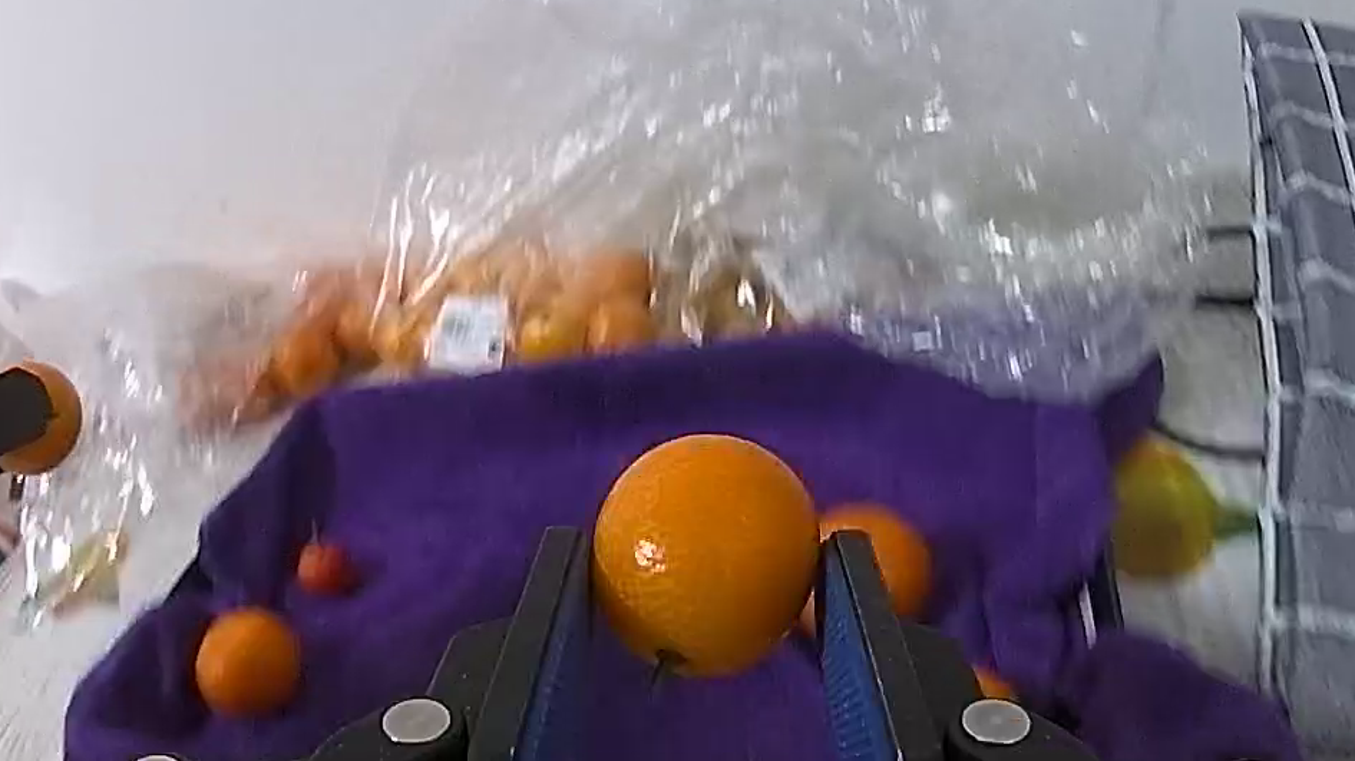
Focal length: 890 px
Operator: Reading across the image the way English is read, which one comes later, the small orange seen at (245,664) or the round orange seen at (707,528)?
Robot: the round orange
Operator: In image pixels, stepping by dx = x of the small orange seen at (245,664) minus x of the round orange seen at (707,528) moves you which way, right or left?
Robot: left
